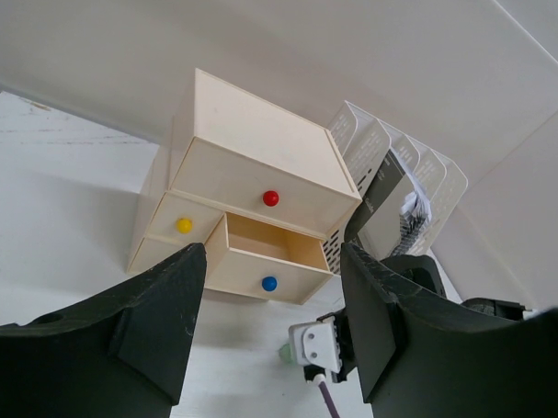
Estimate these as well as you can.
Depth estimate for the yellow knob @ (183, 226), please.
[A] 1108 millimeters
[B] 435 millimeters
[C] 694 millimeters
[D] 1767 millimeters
B
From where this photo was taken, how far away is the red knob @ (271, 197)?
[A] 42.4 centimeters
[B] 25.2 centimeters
A
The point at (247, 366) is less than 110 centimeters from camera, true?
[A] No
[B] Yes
B
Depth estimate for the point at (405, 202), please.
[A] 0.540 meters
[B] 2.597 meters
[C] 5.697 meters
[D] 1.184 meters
A
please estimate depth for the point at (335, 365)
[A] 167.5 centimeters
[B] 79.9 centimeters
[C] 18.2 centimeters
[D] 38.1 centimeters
D
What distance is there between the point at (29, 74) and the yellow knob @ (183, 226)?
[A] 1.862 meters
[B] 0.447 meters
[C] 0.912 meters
B
